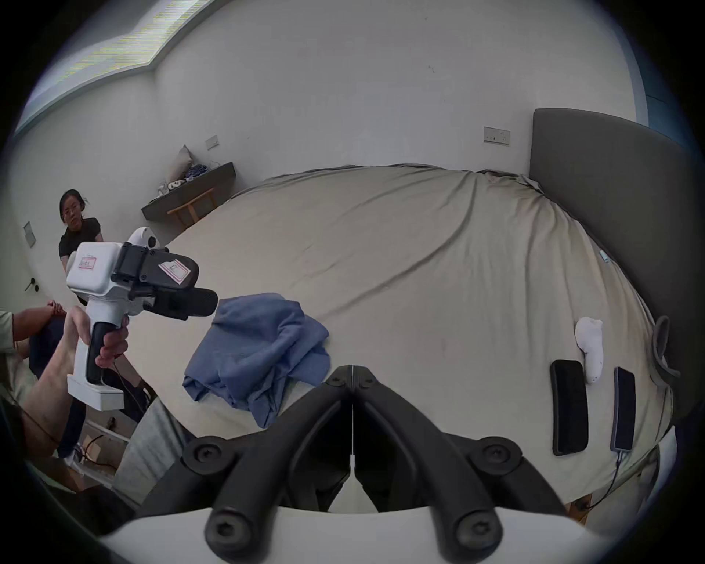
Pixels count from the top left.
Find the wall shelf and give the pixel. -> (190,191)
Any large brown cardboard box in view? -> No
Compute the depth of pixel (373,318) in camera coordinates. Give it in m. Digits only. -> 0.338
